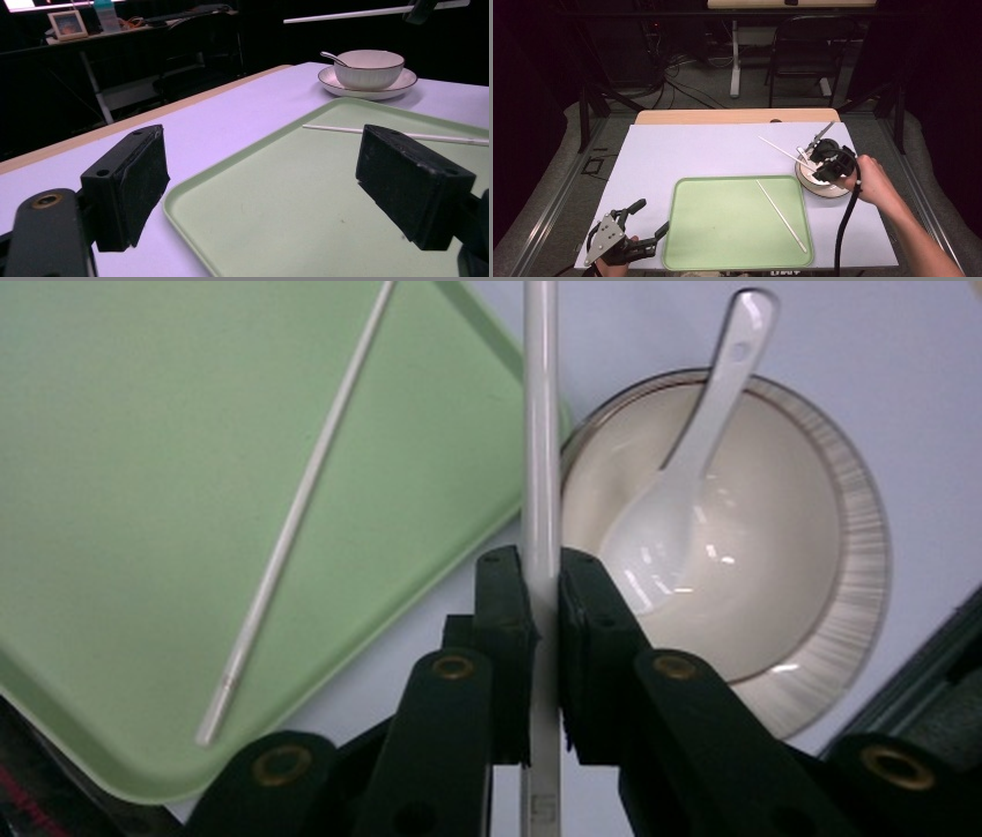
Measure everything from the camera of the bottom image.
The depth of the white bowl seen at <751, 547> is 227 millimetres.
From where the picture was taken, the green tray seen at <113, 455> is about 221 millimetres away.
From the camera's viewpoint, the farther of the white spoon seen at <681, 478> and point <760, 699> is point <760, 699>.
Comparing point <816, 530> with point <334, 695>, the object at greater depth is point <334, 695>.
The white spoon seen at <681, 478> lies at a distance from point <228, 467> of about 199 millimetres.
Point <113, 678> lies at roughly 220 millimetres from the camera.
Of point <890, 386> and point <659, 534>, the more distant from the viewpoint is point <890, 386>.
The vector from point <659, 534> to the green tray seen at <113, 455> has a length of 244 millimetres.
